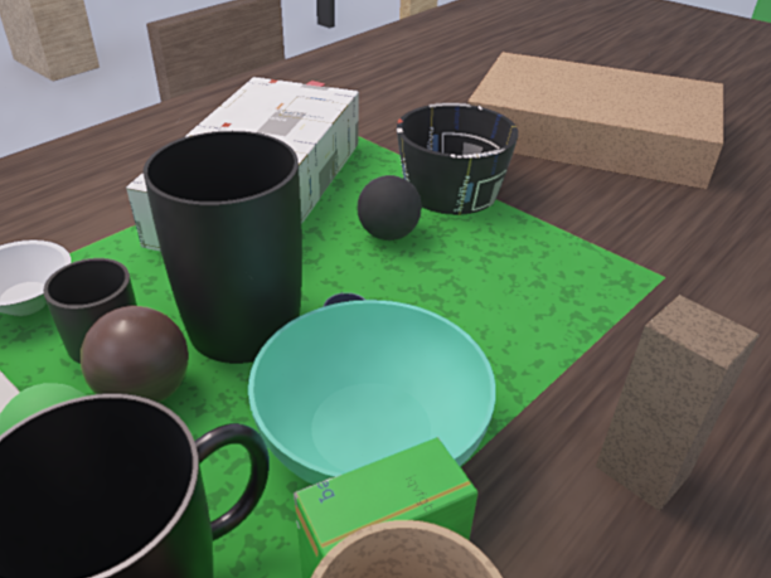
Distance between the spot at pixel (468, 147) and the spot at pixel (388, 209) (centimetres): 16.9
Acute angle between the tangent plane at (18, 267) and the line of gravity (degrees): 39
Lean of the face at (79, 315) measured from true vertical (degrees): 0
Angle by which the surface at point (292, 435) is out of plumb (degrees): 55
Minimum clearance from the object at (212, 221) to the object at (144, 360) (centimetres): 1.1
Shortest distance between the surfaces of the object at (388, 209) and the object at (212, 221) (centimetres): 9.2
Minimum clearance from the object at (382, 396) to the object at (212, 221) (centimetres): 2.1
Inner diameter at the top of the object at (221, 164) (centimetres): 9.2
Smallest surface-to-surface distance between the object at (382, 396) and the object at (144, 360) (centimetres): 5.1
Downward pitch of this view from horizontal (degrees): 39
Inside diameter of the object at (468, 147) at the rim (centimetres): 10.4
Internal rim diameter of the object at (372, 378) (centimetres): 14.1
